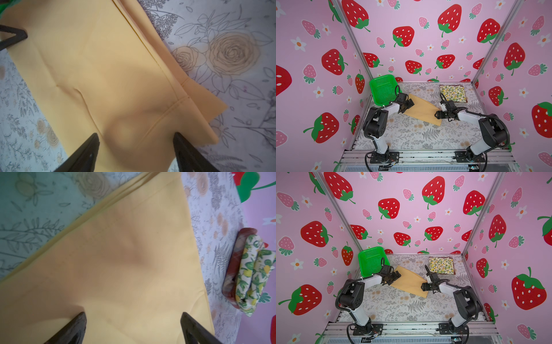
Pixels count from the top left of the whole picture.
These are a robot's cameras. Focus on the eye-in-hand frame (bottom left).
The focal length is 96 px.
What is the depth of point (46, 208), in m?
0.08
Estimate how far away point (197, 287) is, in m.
0.21
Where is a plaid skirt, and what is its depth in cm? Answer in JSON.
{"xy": [233, 261], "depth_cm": 29.4}
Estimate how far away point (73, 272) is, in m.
0.10
